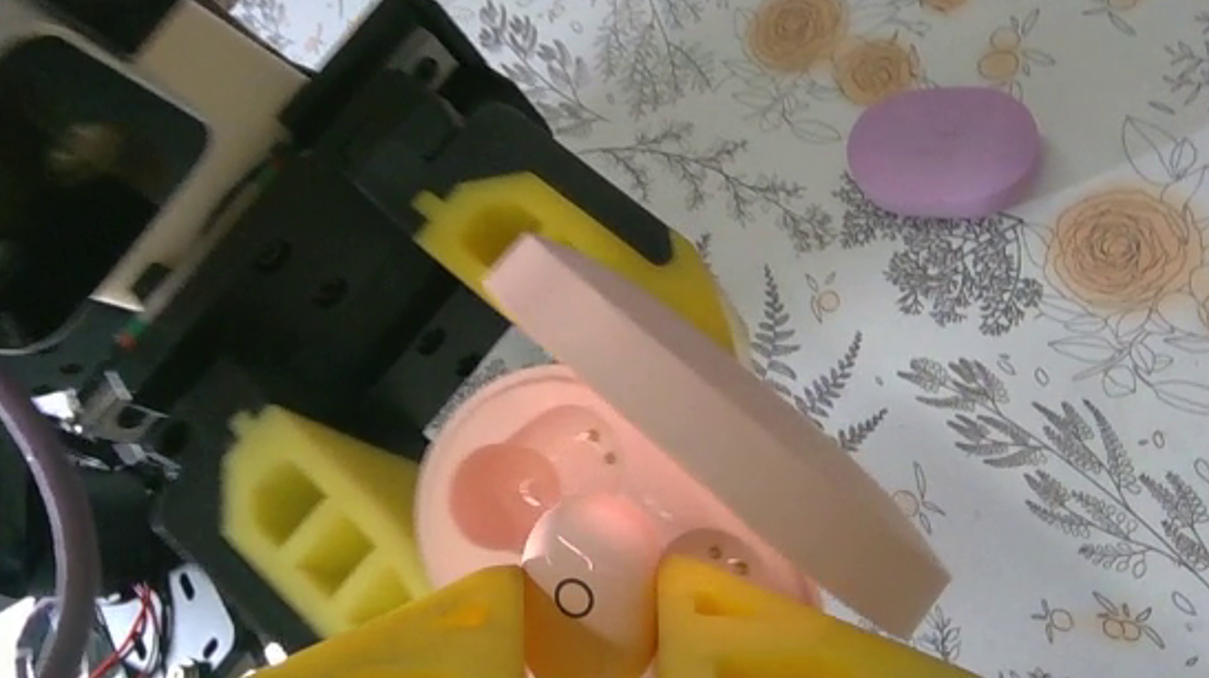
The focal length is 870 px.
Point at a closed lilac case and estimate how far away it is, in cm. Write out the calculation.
Position in the image: (940, 153)
Edges: (847, 152), (1042, 152)
Apparent size = 1042 - 847 = 195 px
Real size ≈ 5.9 cm
Distance from the camera = focal length · real size / apparent size = 870 · 5.9 / 195 = 26.3 cm
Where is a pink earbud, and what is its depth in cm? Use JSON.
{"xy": [575, 599], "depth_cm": 8.6}
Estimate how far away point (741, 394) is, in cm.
9.1
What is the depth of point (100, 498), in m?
0.407
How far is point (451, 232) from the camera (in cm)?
13.0
